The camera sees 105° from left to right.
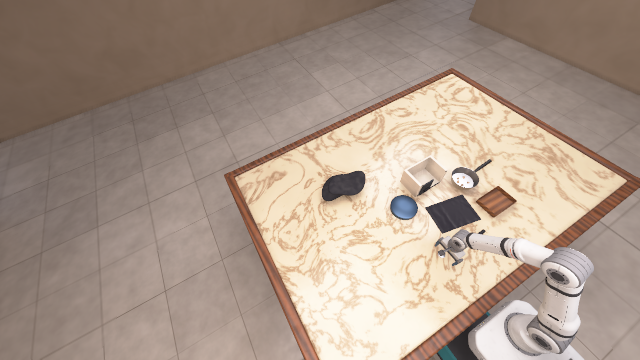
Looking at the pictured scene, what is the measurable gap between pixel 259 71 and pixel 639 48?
4.674 metres

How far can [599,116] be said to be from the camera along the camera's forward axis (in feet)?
9.204

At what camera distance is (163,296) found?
205.3 centimetres

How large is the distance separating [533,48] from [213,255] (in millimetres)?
5077

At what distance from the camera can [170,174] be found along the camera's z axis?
2.785 m

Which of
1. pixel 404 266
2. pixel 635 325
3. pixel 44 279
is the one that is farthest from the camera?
pixel 44 279

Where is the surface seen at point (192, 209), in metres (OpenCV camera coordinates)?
(-1.299, 0.301, 2.506)

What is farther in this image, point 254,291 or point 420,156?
point 254,291

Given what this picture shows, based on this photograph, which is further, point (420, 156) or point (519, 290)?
point (519, 290)

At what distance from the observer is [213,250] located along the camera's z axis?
2246 mm

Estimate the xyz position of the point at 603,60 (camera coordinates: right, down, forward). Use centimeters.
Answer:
(353.9, -149.2, 307.1)

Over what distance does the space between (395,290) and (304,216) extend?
64.9 cm

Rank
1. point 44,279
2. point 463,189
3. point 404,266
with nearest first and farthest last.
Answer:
1. point 404,266
2. point 463,189
3. point 44,279

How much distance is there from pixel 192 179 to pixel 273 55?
2517 millimetres

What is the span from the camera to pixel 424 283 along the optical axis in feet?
4.161

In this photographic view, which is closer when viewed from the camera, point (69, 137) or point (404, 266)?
point (404, 266)

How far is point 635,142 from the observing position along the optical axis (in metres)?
2.571

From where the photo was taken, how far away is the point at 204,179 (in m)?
2.710

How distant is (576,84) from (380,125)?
3143 millimetres

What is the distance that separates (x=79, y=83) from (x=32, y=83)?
0.437 metres

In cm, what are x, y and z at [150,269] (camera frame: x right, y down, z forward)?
(-150.9, 79.7, 218.9)

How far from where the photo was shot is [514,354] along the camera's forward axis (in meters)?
1.059

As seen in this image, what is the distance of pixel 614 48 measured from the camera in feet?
9.669
